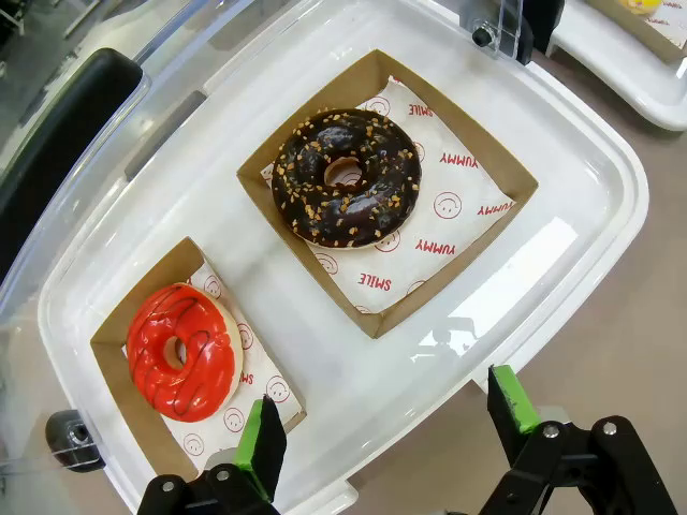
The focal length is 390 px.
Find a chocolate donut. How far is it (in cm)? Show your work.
Position in the image: (330, 215)
Edge pixels: (273, 178), (420, 178)
Apparent span = 420 - 273 = 147 px
True span ≈ 8.8 cm
Distance from the camera = focal length · true span / apparent span = 390 · 8.8 / 147 = 23.3 cm
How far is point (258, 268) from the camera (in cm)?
25.9
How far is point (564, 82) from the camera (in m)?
0.236
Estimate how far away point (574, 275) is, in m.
0.206
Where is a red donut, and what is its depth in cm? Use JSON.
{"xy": [187, 392], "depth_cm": 23.2}
